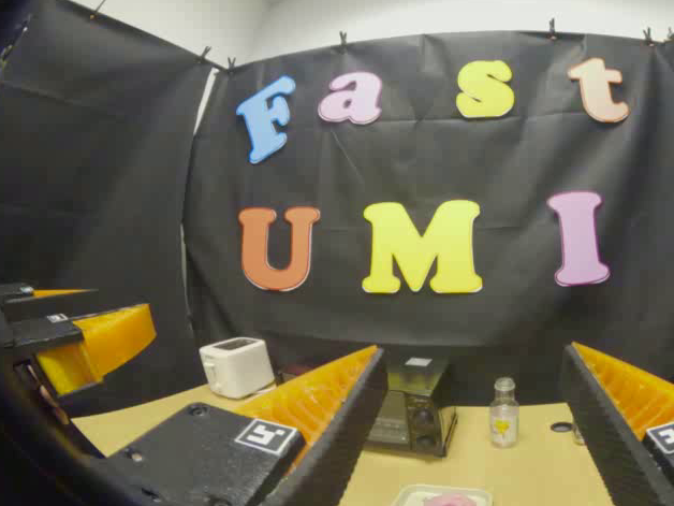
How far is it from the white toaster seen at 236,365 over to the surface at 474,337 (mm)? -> 707 mm.
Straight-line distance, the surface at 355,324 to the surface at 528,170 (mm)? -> 744 mm.
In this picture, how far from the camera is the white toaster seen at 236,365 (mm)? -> 973 mm.
